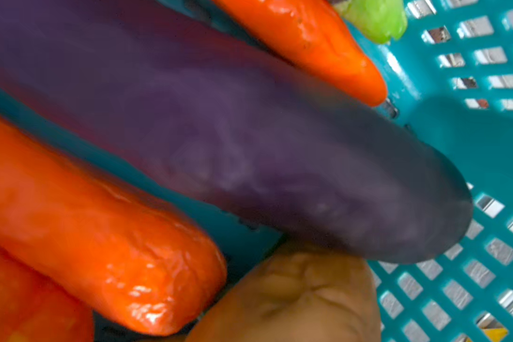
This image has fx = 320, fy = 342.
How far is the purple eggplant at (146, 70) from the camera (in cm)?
7.1
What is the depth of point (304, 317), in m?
0.080
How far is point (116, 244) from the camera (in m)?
0.085
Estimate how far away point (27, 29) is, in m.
0.062
